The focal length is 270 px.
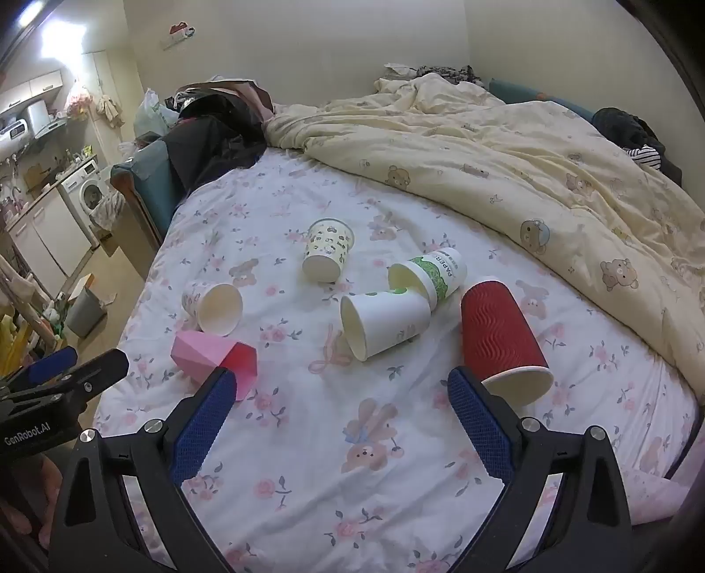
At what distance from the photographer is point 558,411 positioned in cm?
19.1

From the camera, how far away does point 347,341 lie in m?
0.31

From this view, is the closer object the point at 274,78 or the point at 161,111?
the point at 161,111

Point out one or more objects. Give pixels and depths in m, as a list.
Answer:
- green-banded paper cup (430, 276): 0.287 m
- cartoon-print cup (214, 305): 0.315 m
- pink faceted cup (211, 354): 0.248 m
- bear-print cup (328, 251): 0.350 m
- cream bear-print duvet (506, 167): 0.443 m
- red ribbed cup (502, 339): 0.206 m

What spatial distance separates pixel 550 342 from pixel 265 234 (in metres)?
0.49

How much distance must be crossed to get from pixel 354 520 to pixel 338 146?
27.83 inches

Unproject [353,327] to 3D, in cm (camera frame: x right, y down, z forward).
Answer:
(1.3, 3.7, 29.4)

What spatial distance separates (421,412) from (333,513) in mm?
129

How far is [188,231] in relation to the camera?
1.685 feet

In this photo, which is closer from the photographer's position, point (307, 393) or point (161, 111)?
point (307, 393)

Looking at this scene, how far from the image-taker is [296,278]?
0.40m

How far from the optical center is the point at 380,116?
0.72 m

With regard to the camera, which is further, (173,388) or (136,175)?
(136,175)

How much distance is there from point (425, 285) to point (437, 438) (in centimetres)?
15.8

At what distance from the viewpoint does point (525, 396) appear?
0.20 metres

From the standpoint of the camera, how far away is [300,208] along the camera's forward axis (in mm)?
538

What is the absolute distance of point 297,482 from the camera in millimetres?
204

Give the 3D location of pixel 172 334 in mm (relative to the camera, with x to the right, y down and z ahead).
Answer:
(-252, 61, 344)
